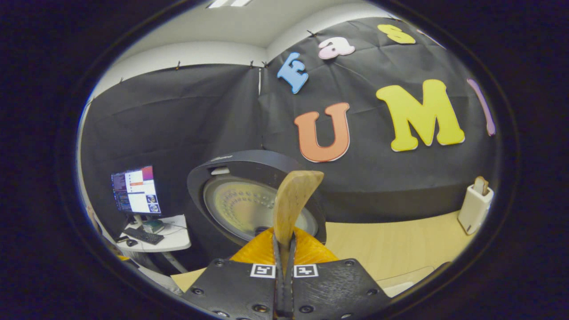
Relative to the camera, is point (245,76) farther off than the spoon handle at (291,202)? Yes
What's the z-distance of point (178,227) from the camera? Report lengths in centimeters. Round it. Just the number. 70
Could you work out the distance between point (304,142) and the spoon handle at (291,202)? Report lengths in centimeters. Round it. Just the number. 73
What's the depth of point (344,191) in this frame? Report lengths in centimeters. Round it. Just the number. 64
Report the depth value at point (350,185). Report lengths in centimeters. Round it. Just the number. 62
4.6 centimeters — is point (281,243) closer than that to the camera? No
